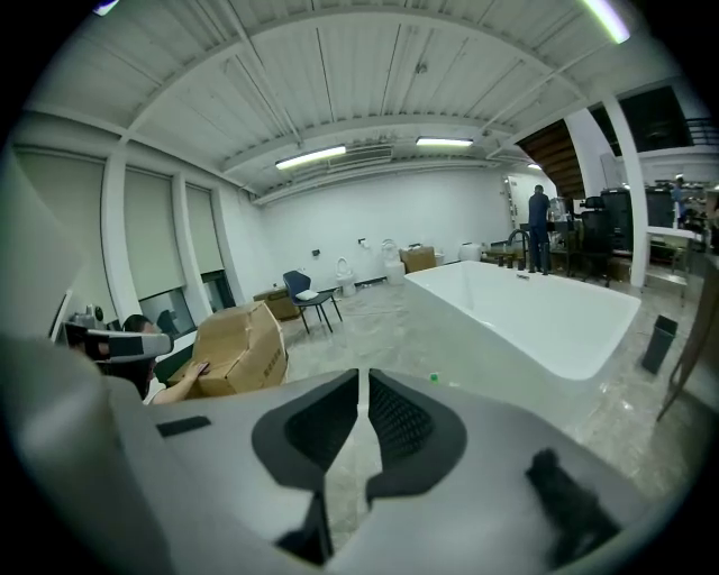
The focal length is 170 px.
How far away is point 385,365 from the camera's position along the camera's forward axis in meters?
1.277

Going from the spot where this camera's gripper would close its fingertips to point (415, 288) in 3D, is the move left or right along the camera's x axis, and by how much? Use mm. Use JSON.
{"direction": "right", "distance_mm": 408}

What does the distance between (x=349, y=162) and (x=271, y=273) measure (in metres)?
3.049

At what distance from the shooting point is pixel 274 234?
12.786 ft

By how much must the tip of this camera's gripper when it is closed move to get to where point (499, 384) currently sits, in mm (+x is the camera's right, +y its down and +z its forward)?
(491, 290, 355)

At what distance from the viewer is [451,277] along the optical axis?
156.3 cm

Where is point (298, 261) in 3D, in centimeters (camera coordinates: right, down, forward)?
(-165.8, -70.3, 408.6)

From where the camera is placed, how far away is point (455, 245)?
4158 mm

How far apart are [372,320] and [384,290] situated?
1379 millimetres

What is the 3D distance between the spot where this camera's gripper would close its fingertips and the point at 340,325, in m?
2.182

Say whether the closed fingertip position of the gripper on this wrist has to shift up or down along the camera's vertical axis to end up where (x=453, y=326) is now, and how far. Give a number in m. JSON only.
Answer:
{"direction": "down", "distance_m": 0.132}

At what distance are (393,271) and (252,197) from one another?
3719 millimetres

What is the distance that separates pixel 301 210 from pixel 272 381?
3900mm

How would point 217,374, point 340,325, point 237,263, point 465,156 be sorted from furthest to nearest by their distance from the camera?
point 465,156
point 237,263
point 340,325
point 217,374

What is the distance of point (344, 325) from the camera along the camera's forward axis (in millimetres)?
2200

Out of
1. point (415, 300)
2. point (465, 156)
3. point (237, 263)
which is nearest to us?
point (415, 300)

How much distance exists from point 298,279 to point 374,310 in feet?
3.855

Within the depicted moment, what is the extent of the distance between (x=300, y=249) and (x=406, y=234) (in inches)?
105.37

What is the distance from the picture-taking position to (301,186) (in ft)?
10.866

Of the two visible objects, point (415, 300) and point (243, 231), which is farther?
point (243, 231)

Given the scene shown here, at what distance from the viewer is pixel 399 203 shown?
12.820 feet

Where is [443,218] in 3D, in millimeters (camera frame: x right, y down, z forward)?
(2065, -1842, 3998)

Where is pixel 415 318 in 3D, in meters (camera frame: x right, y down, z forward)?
(0.463, 0.267, 1.484)

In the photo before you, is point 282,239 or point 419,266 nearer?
point 419,266

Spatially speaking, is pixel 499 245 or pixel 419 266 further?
pixel 499 245

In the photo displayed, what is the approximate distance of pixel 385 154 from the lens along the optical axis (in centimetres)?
295.1

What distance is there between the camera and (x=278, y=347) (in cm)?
136.9
